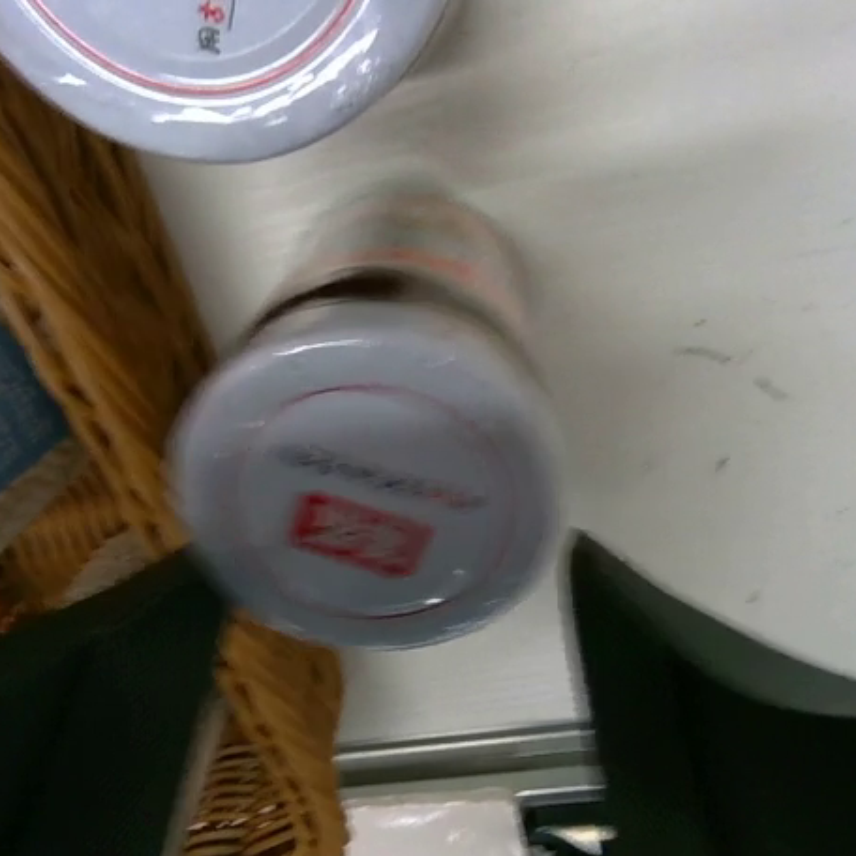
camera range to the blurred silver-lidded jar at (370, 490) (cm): 11.3
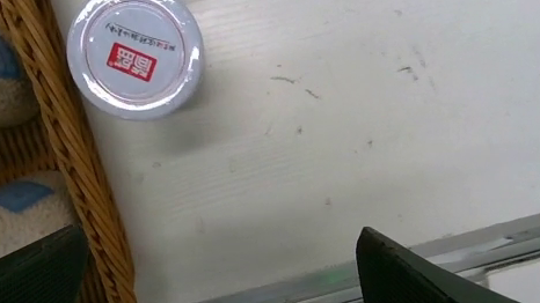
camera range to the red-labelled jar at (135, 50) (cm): 20.2
